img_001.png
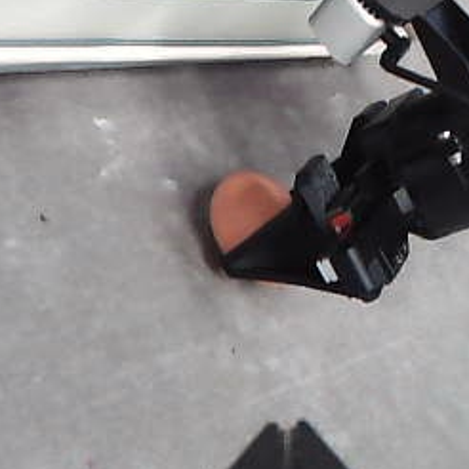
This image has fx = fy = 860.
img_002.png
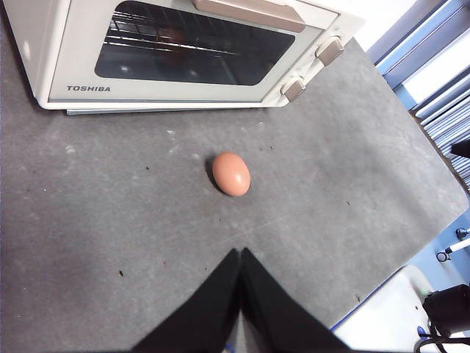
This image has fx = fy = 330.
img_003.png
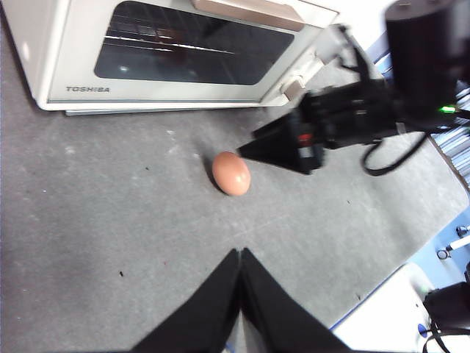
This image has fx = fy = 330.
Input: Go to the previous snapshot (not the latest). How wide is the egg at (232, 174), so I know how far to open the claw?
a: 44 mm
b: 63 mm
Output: a
